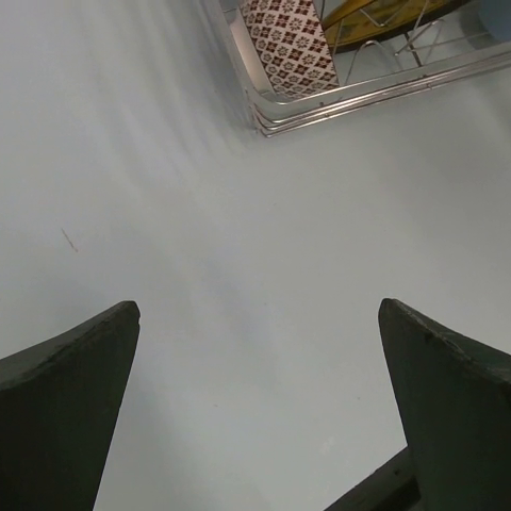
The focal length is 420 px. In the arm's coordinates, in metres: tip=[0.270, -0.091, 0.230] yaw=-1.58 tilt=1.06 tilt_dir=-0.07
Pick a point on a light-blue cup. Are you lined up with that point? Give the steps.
Light-blue cup: pixel (510, 20)
Going straight down, the gripper lands at: (235, 322)
Gap right in the picture ≈ 0.257 m
Gap up in the picture ≈ 0.280 m
Picture right, in the arm's axes = (cos(yaw), sin(yaw)) = (cos(-1.58), sin(-1.58)) = (-0.009, -1.000)
Picture up, in the arm's axes = (-sin(yaw), cos(yaw)) = (1.000, -0.009)
Move = gap right * picture right + gap up * picture up = 0.257 * (-0.009, -1.000) + 0.280 * (1.000, -0.009) = (0.278, -0.260) m
New position = tip + move = (0.270, -0.091) + (0.278, -0.260) = (0.548, -0.351) m
Length of the move = sqrt(0.278^2 + (-0.260)^2) = 0.381 m
Lined up (within 0.02 m)? 0.381 >= 0.02, so no
